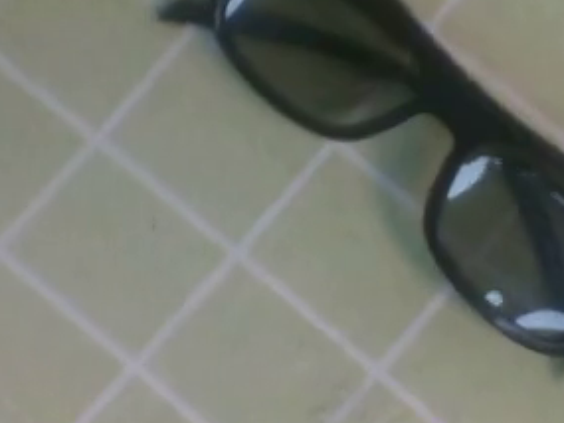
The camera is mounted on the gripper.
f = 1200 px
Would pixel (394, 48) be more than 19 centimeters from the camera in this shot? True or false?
True

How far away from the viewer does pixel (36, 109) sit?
Approximately 32.0 centimeters

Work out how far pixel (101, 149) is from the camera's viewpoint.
Approximately 31.9 centimeters

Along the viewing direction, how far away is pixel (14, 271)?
Approximately 31.7 centimeters

